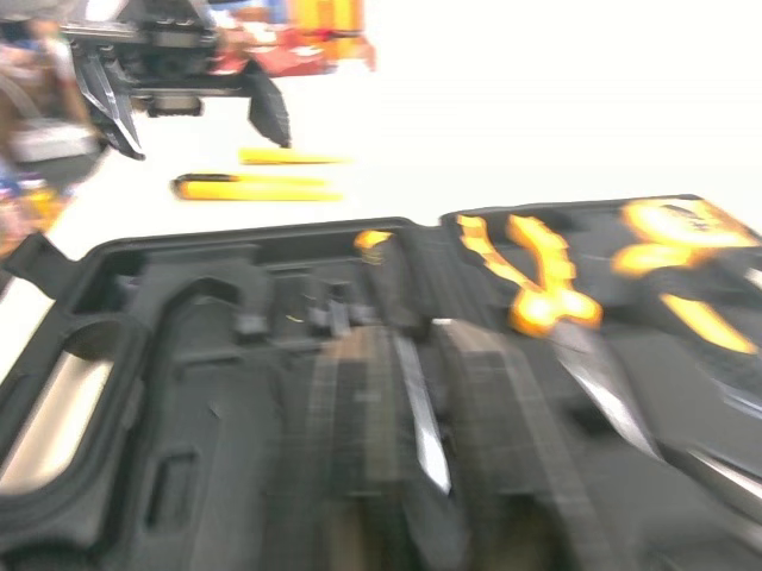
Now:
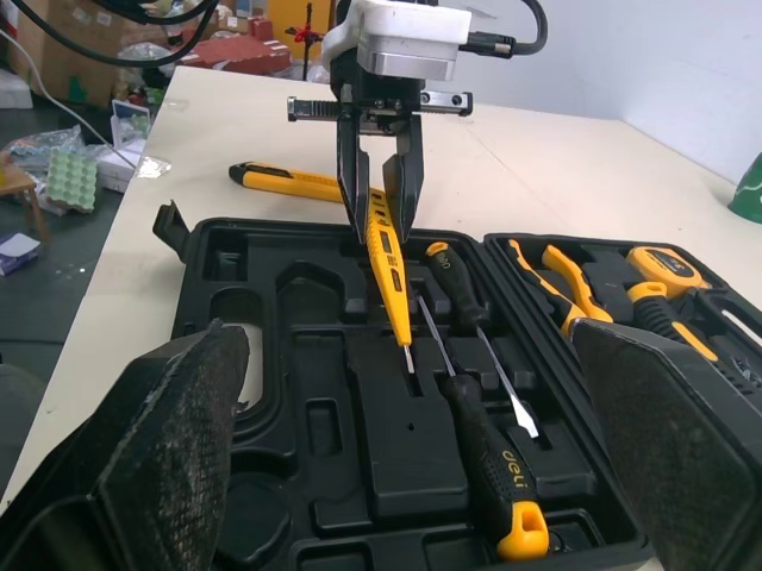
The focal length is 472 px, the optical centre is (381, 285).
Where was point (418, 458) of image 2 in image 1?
[264, 536]
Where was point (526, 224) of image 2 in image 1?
[512, 196]
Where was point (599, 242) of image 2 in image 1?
[596, 204]
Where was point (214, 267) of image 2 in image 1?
[111, 294]
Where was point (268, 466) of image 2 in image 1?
[66, 559]
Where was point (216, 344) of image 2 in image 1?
on the gripper
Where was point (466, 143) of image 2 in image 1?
[460, 114]
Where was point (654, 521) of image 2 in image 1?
on the gripper
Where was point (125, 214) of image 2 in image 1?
hidden
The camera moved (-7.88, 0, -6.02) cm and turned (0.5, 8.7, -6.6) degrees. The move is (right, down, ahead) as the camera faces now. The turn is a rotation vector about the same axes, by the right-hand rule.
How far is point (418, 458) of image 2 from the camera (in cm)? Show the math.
Same point in image 1: (264, 536)
Lens distortion: small
Corrected for the turn = (264, 536) rotated by (-0.5, -8.7, 6.6) degrees = (153, 535)
Shift in x = 153 - 418 = -265 px
Pixels from centre = 153 - 381 = -228 px
Depth = (focal length · move right - pixels from centre · move ahead) / shift = (472 · (-7.88) - (-228) · (-6.02)) / (-265) = (-3719.36 - 1372.56) / (-265) = -5091.92 / (-265) = 19.2 cm
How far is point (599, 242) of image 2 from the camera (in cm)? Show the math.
Same point in image 1: (596, 204)
Lens distortion: small
Corrected for the turn = (596, 204) rotated by (-0.5, -8.7, 6.6) degrees = (521, 232)
Shift in x = 521 - 599 = -78 px
Pixels from centre = 521 - 381 = 140 px
Depth = (focal length · move right - pixels from centre · move ahead) / shift = (472 · (-7.88) - 140 · (-6.02)) / (-78) = (-3719.36 - (-842.8)) / (-78) = -2876.56 / (-78) = 36.9 cm
